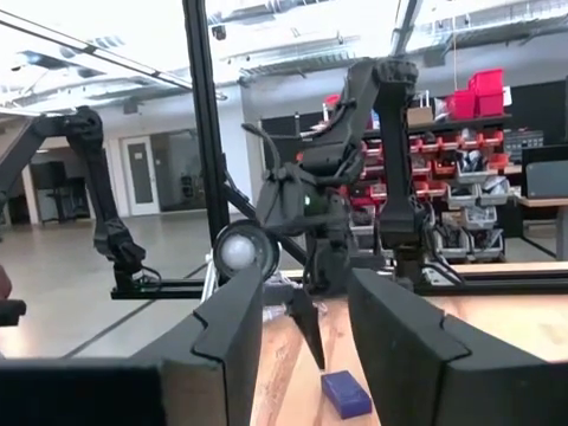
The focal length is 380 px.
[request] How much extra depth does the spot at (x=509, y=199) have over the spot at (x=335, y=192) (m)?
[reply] 1.61 meters
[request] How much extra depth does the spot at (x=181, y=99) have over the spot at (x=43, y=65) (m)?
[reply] 0.86 meters
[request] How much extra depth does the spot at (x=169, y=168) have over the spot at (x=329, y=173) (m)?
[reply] 4.86 meters
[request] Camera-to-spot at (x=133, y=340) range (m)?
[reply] 2.64 meters
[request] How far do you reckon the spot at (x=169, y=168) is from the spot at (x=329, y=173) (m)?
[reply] 5.17 meters
